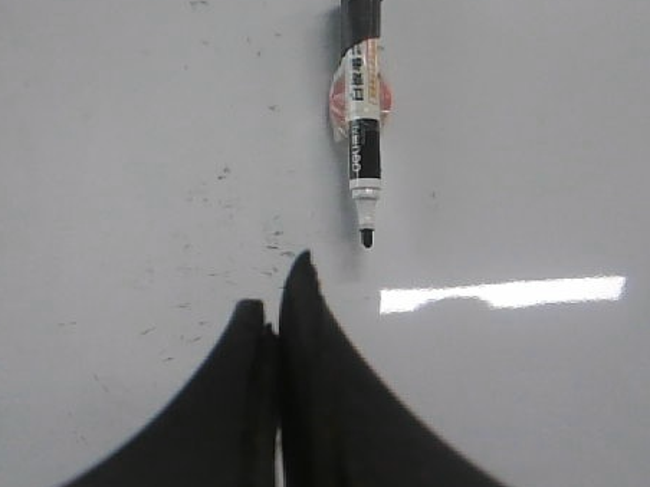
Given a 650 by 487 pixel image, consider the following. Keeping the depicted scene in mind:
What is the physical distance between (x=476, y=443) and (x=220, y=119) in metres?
0.195

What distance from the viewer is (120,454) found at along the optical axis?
0.075 meters

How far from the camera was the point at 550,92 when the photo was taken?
1.154 ft

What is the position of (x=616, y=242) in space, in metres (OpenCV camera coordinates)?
(0.136, -0.001, 0.341)

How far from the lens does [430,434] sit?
0.270ft

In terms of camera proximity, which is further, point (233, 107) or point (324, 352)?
point (233, 107)

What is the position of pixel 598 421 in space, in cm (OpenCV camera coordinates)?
(12.1, 7.8, 33.0)

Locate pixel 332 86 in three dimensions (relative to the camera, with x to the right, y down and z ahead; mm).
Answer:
(4, -78, 346)

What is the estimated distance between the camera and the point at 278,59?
0.358m

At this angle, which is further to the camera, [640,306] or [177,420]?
[640,306]

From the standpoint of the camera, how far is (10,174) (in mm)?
353

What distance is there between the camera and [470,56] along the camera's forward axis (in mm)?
356

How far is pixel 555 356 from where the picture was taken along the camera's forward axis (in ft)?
1.097

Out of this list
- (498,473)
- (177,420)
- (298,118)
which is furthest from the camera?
(298,118)

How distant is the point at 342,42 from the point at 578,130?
0.122 meters

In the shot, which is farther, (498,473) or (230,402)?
(498,473)

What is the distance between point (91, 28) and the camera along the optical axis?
14.32 inches

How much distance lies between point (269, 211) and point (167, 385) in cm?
9.6

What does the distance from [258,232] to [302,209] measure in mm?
25

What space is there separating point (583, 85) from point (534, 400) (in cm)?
15.3

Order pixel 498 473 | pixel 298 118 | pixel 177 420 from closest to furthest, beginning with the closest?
pixel 177 420, pixel 498 473, pixel 298 118

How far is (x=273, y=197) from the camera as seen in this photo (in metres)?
0.348

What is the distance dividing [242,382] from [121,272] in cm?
26.7
